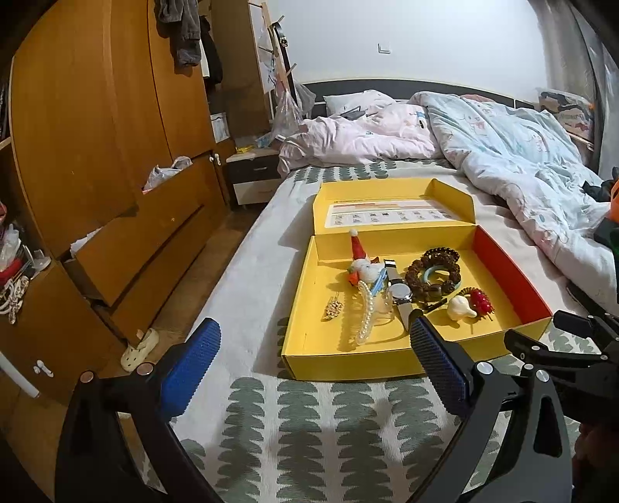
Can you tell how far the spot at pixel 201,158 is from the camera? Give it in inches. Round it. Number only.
54
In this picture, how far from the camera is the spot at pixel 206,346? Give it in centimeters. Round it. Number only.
9
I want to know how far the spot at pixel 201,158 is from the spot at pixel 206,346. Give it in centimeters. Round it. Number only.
157
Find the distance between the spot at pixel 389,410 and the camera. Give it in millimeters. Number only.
211
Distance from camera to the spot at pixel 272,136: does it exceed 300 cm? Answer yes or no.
No.
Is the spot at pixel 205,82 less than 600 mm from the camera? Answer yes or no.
No.
